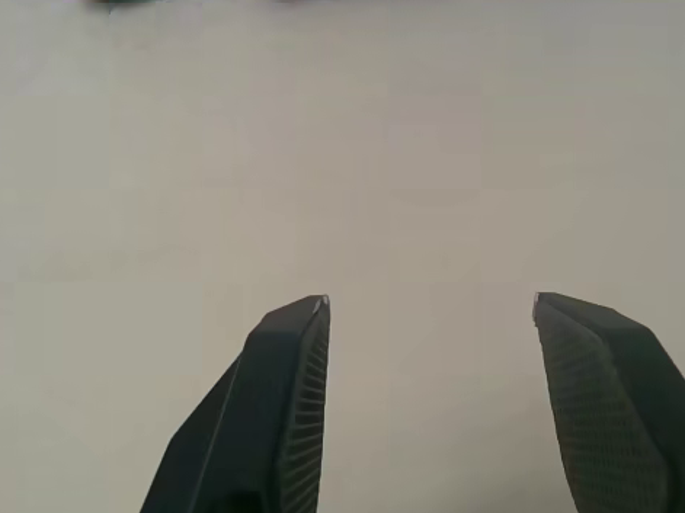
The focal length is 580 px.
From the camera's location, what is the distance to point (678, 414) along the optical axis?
2.38 inches

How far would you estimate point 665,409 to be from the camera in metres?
0.06

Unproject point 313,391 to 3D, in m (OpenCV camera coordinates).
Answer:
(-0.004, 0.018, 0.078)

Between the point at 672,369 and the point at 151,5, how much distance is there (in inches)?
15.84

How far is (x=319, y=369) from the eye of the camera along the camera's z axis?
0.08 meters

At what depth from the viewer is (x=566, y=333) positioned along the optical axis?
8.4 cm

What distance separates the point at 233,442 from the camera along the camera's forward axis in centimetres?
6.4

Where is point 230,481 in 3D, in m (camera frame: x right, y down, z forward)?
(-0.012, 0.024, 0.060)

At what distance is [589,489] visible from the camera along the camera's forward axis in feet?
0.25

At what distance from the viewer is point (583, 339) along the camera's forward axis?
0.08 metres

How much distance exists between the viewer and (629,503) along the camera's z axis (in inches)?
2.52

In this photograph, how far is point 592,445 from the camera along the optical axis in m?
0.07

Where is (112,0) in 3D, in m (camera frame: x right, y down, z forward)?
(-0.158, -0.177, 0.404)
